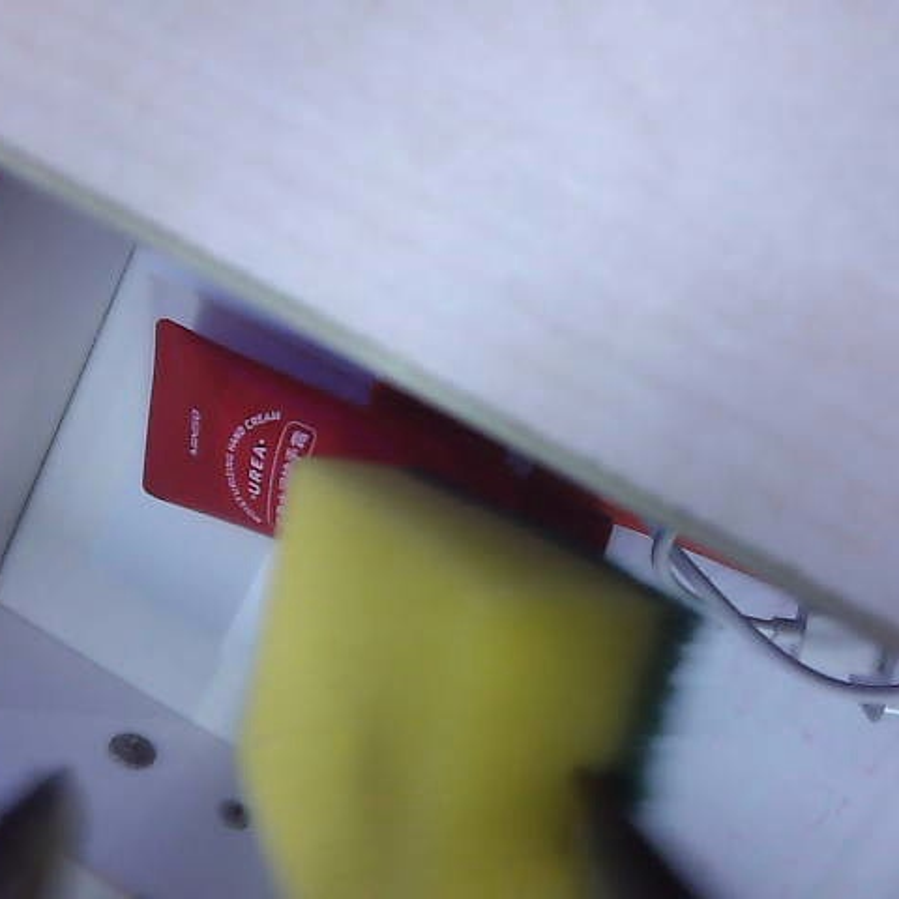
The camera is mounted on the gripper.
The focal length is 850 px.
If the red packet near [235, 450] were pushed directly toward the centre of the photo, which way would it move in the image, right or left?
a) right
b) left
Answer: a
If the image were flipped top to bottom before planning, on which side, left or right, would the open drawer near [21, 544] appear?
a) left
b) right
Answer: a
